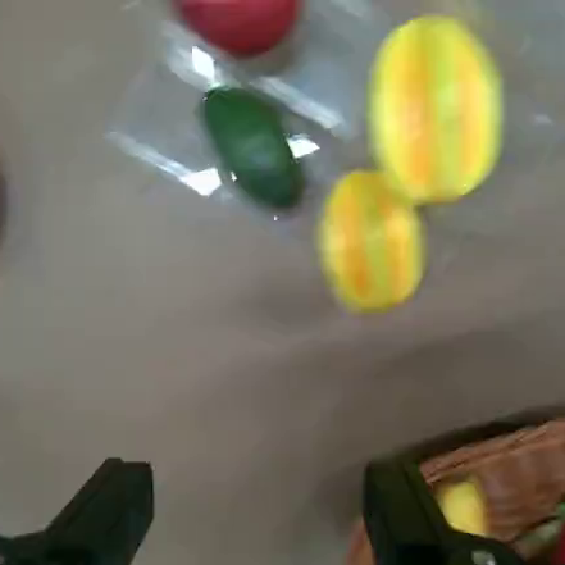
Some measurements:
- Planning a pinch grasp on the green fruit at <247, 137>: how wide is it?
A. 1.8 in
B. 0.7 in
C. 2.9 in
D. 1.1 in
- A. 1.8 in
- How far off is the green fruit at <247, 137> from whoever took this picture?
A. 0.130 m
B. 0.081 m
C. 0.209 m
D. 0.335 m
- D. 0.335 m
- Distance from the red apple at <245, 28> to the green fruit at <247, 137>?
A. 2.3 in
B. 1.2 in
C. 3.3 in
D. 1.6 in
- C. 3.3 in
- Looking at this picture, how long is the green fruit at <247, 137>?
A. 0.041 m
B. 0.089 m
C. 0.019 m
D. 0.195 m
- B. 0.089 m
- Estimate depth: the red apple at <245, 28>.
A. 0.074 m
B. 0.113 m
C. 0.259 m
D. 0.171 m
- C. 0.259 m
